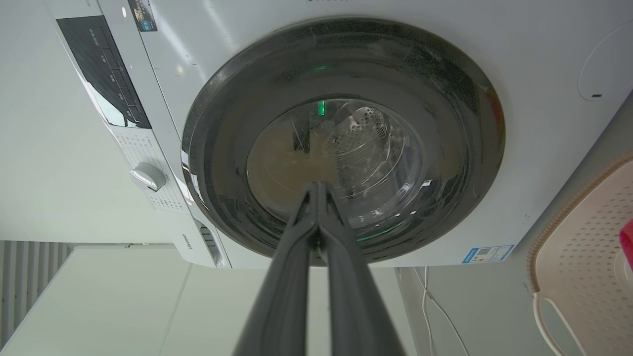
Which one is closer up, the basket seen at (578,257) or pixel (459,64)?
pixel (459,64)
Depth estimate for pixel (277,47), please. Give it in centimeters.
26 cm
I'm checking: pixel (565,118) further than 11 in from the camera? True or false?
true
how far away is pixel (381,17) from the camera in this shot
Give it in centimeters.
29 cm
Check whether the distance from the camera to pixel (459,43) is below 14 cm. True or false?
false
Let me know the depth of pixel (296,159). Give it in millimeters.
449 mm
